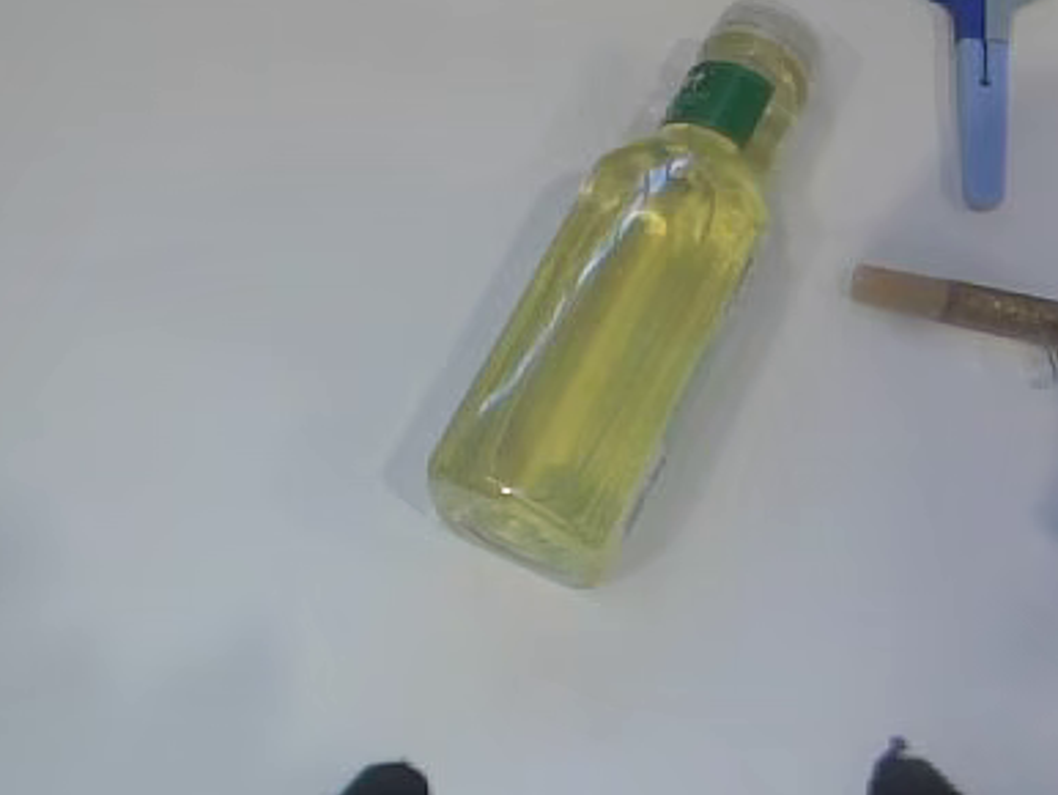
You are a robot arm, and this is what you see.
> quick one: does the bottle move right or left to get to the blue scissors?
right
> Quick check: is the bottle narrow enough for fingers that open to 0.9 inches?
no
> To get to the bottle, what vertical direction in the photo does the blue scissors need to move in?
down
